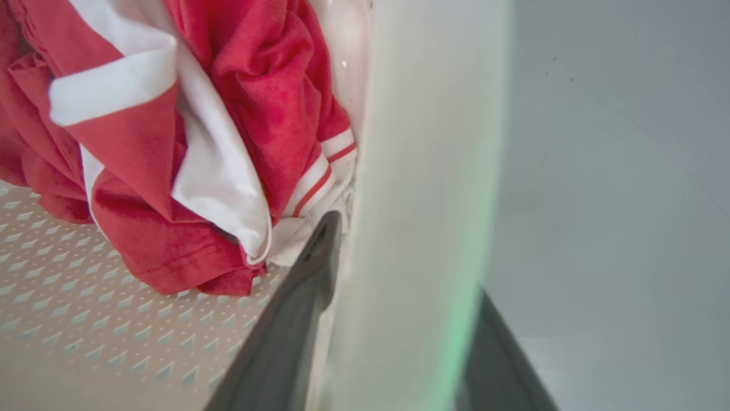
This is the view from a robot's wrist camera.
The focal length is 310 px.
Q: Which has the lower depth value, the garment @ (166, 138) or the spot at (309, 183)?
A: The garment @ (166, 138)
Q: What's the depth of the spot at (320, 34) in this frame? Roughly is fine.
A: 14 cm
Q: Please report the distance between the lens and the spot at (199, 122). Roughly is fine.
A: 12 cm
Q: For this image, determine the depth of the spot at (111, 13). Roughly is fine.
A: 10 cm
Q: Is the spot at (185, 182) more distant from the camera than 30 cm?
A: Nope
Q: Find the depth of the spot at (163, 19). Roughly is fine.
A: 11 cm
Q: Determine whether the spot at (262, 237) is positioned at a distance of less than 20 cm from the camera.
A: Yep
